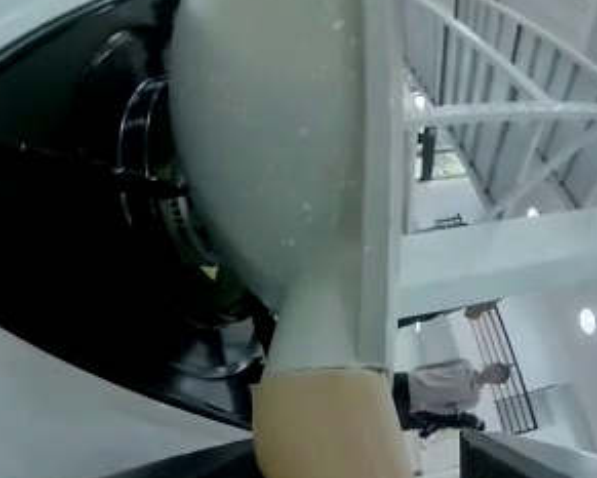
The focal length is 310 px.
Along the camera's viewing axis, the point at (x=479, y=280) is 36.1in out.
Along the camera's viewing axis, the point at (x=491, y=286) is 37.4in out.
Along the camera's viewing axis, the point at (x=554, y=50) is 39.3in out.
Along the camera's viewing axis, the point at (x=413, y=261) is 38.5in out.
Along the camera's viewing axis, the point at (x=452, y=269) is 36.2in out.
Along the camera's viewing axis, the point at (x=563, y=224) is 35.1in out.
